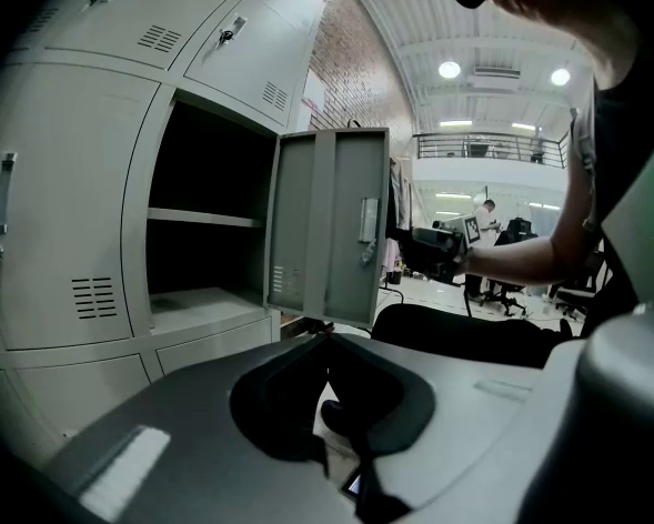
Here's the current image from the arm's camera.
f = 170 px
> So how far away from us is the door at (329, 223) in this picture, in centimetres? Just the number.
34.5
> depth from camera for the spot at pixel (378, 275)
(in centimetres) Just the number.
32.5
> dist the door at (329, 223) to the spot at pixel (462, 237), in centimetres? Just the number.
27.0
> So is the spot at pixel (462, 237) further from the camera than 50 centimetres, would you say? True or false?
false
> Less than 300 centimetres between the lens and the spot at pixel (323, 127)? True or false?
true
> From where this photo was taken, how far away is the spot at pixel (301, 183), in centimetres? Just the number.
35.5
